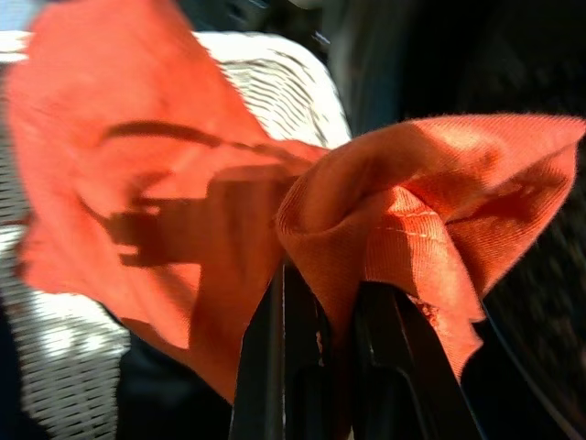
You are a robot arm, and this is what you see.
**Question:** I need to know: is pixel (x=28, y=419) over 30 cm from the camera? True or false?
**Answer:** false

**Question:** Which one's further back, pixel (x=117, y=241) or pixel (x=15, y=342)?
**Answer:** pixel (x=15, y=342)

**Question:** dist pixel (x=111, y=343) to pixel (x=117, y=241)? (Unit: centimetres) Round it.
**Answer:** about 8 cm

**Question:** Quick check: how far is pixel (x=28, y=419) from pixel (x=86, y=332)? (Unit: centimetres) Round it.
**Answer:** about 5 cm

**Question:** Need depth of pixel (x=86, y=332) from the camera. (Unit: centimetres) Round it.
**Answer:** about 20 cm

